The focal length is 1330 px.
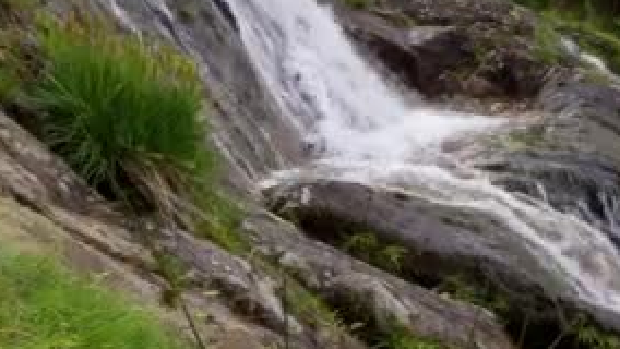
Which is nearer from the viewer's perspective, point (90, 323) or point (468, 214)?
point (90, 323)

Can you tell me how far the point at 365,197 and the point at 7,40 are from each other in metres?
2.15

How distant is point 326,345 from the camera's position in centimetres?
512

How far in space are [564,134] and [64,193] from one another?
500 centimetres

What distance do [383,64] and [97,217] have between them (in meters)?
5.63

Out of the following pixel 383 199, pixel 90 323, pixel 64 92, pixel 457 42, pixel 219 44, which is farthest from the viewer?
pixel 457 42

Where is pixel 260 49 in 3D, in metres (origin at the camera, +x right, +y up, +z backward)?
(-0.34, 0.86, -9.13)

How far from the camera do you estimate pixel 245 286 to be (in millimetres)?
4867

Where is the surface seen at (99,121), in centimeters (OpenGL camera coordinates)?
(-84, 21, -530)

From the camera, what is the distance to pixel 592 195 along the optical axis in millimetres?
8437

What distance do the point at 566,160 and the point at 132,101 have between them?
13.2ft

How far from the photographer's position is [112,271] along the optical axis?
13.4ft

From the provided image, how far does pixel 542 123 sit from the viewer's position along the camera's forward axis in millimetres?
9274

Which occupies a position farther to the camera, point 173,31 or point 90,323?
point 173,31

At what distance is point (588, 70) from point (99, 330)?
24.9 feet

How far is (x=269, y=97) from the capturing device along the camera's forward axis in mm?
8593

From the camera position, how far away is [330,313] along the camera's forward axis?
18.3ft

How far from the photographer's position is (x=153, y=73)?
549 centimetres

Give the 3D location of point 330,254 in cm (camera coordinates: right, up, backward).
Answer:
(10, -37, -616)

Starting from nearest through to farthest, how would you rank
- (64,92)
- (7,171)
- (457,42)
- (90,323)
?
(90,323) → (7,171) → (64,92) → (457,42)

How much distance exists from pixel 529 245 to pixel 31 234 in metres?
3.87

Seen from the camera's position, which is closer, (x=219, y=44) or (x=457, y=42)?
(x=219, y=44)

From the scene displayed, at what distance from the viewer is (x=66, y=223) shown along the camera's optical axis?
4434 mm
